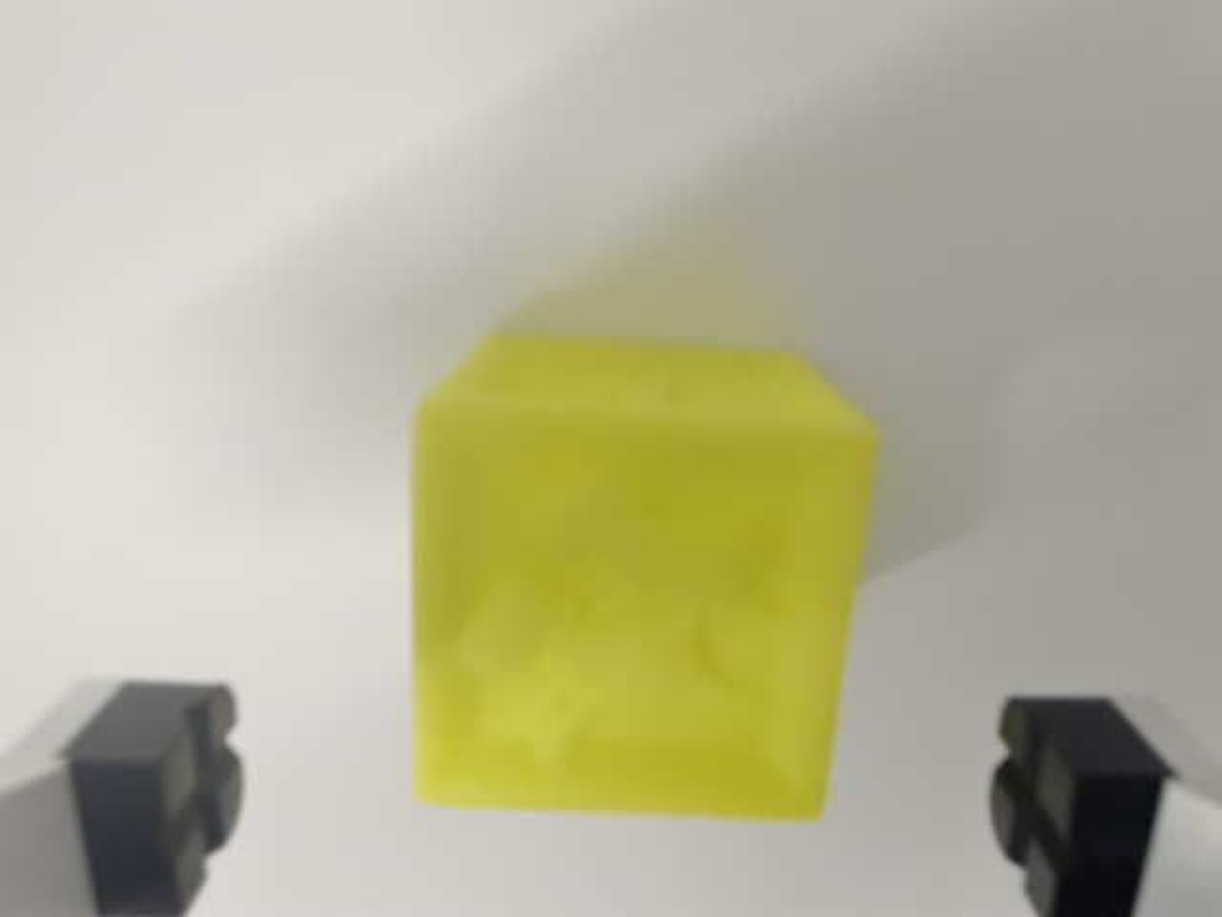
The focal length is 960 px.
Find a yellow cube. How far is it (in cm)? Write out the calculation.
Pixel: (638, 514)
Edges: (415, 566), (854, 584)
Size in the image = sqrt((854 - 415)**2 + (584 - 566)**2) = 439 px
Real size ~ 5.2 cm
Depth = focal length * real size / size in the image = 960 * 5.2 / 439 = 11.4 cm
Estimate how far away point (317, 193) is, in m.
0.15
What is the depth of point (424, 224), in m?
0.15
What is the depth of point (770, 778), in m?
0.12
